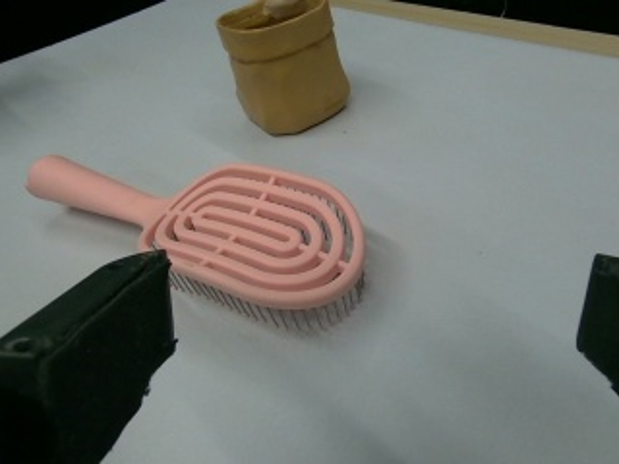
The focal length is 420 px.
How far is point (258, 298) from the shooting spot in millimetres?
173

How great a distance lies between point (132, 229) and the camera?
0.877 ft

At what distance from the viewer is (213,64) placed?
43.1cm

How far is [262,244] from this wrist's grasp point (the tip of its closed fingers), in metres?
0.09

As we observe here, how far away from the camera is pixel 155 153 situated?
0.33 metres

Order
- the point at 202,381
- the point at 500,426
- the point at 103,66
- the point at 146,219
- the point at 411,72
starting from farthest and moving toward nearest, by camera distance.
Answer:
the point at 103,66 → the point at 411,72 → the point at 146,219 → the point at 202,381 → the point at 500,426

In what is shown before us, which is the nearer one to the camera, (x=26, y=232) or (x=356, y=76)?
(x=26, y=232)

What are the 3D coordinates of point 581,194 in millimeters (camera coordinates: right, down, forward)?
(150, -21, 223)

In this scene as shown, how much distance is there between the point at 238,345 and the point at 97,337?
0.439 feet

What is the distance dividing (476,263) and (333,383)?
0.09m

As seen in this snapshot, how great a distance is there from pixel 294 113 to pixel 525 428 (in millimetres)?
234

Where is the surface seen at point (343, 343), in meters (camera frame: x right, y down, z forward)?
(0.015, 0.050, 0.187)

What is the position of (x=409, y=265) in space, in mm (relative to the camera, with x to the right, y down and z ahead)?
(50, 17, 210)

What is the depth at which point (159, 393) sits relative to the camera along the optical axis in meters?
0.19

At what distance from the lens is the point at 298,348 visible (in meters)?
0.19

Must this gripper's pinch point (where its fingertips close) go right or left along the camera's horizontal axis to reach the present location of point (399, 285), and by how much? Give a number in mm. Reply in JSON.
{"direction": "right", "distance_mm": 29}

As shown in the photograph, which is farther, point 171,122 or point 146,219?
point 171,122

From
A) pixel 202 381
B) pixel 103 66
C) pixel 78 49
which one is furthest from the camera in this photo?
pixel 78 49

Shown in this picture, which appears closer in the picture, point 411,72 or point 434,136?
point 434,136

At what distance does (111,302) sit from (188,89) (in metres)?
0.36

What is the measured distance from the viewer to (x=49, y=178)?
0.26 metres

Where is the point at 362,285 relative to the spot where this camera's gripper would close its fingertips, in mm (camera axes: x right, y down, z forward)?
(11, 20, 94)

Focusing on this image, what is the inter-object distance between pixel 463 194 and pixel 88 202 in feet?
0.72

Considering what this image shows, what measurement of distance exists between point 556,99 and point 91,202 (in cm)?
31.6

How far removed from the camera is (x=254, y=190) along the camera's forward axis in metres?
0.22

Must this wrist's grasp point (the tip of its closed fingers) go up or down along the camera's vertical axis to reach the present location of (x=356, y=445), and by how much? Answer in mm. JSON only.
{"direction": "down", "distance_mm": 74}

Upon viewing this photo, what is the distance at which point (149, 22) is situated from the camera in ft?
1.85
